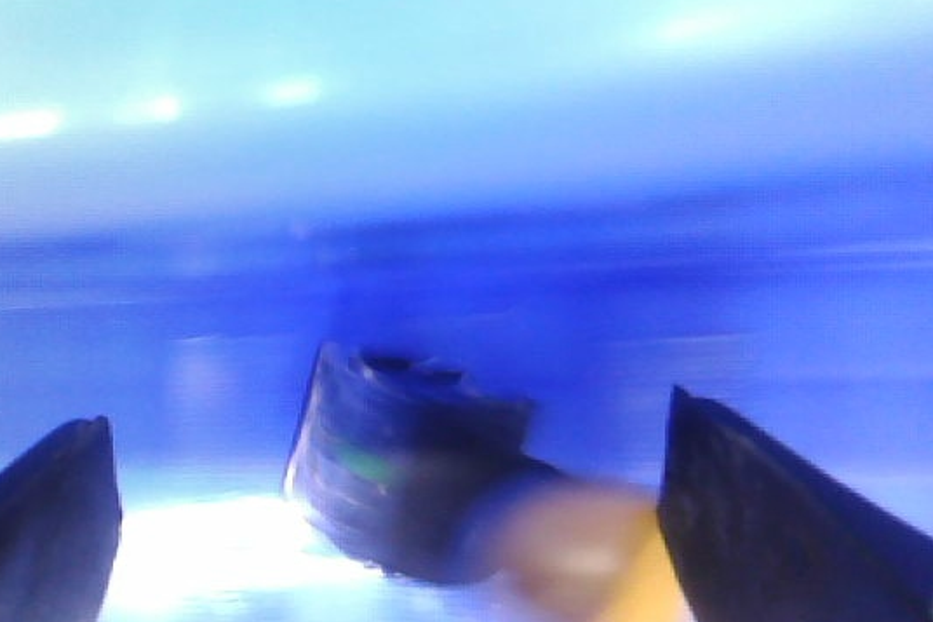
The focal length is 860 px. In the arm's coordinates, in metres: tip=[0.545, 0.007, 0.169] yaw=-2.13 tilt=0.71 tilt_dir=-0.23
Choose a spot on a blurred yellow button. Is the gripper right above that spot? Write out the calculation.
Blurred yellow button: at (636, 608)
Where the gripper would land: (467, 485)
Offset right in the image ≈ 0.028 m
Offset up in the image ≈ -0.022 m
Image right, in the arm's axes = (cos(yaw), sin(yaw)) = (cos(-2.13), sin(-2.13)) = (-0.531, -0.848)
Image up, in the arm's axes = (-sin(yaw), cos(yaw)) = (0.848, -0.531)
Move = offset right × image right + offset up × image up = 0.028 × (-0.531, -0.848) + (-0.022) × (0.848, -0.531) = (-0.034, -0.012) m
Target = tip + move = (0.545, 0.007) + (-0.034, -0.012) = (0.511, -0.005) m
Distance to move = √((-0.034)² + (-0.012)²) = 0.036 m
Lined up (within 0.02 m)? 0.036 ≥ 0.02, so no
